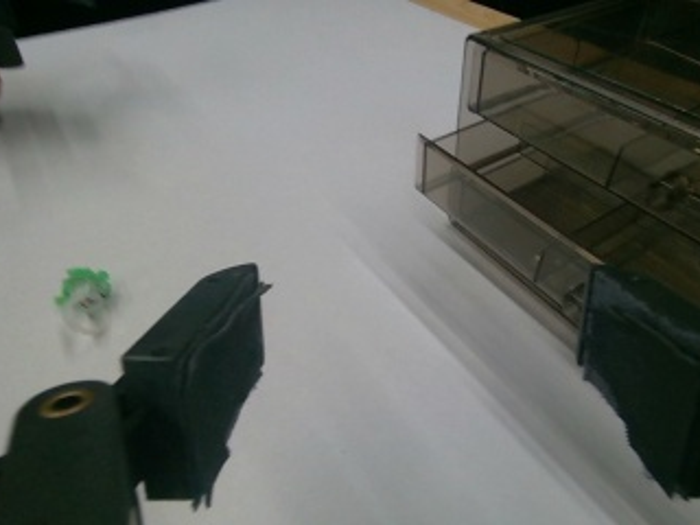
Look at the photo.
Q: How much farther from the camera is the spot at [38, 217] than the spot at [442, 324]?
A: 0.084 metres
Q: How far does the camera sit from the spot at [427, 250]?
A: 0.257 metres
Q: Between the spot at [635, 25] and the spot at [390, 165], how far is it?
A: 0.157 metres
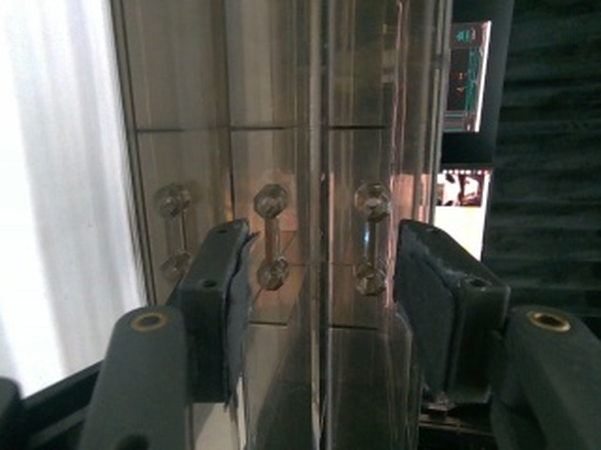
Q: How much farther from the camera is the spot at [600, 175] than the spot at [130, 100]?
A: 1.809 metres
Q: How far does the camera sit from the spot at [528, 47]?
A: 1.897 metres
Q: Between the spot at [344, 149] and the spot at [583, 205], how far is it?
A: 2.297 metres
